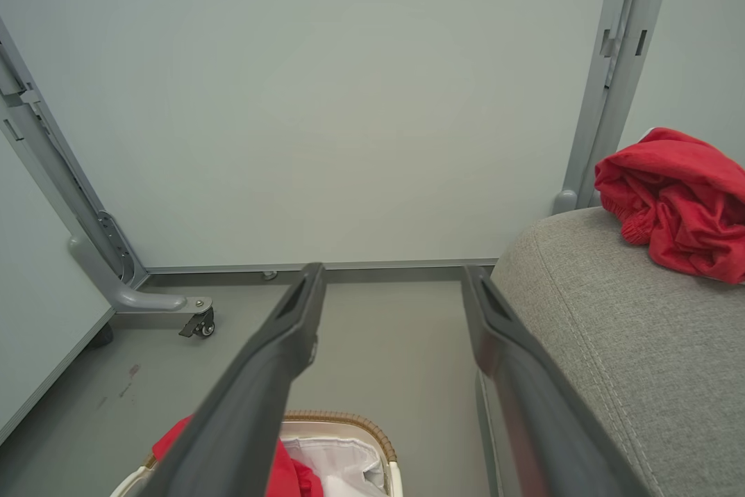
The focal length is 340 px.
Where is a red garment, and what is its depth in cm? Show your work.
Position in the image: (725, 233)
Edge pixels: (679, 271), (744, 171)
Span in pixels = √((744 - 679)² + (271 - 171)²) = 119 px
Actual span ≈ 8.5 cm
Depth = focal length × actual span / span in pixels = 340 × 8.5 / 119 = 24.3 cm
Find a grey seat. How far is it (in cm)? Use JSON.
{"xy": [688, 353], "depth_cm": 21.6}
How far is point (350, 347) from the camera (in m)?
0.674
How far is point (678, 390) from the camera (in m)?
0.203
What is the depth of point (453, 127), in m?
0.592
